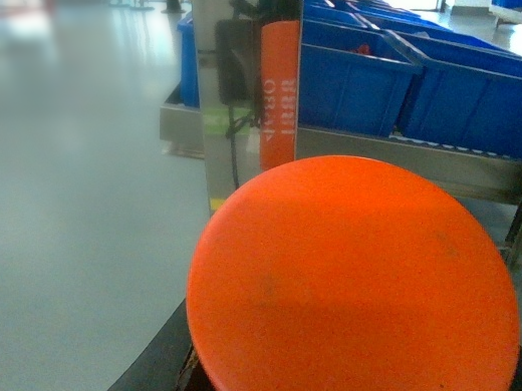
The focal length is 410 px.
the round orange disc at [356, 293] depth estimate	63 mm
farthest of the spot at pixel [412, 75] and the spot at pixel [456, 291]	The spot at pixel [412, 75]
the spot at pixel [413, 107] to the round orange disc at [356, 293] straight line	839 mm
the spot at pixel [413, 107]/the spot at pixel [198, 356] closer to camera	The spot at pixel [198, 356]
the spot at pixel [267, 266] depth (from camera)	64 mm
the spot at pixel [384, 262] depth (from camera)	63 mm
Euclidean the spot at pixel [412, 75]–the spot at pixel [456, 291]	801 mm
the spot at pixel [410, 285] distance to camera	63 mm
